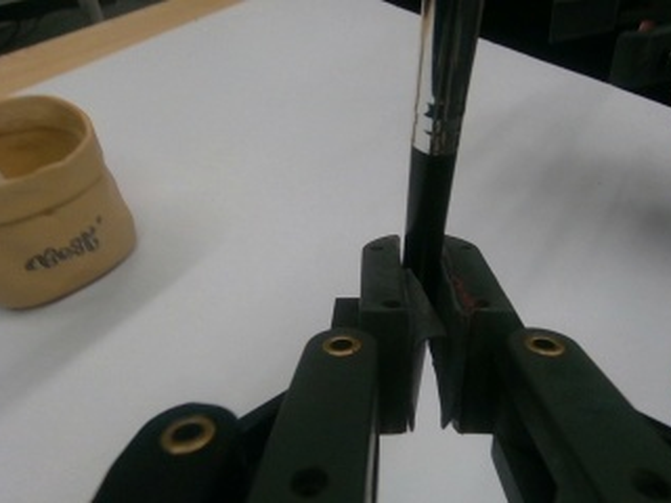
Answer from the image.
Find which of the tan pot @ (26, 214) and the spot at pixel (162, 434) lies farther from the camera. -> The tan pot @ (26, 214) is further away.
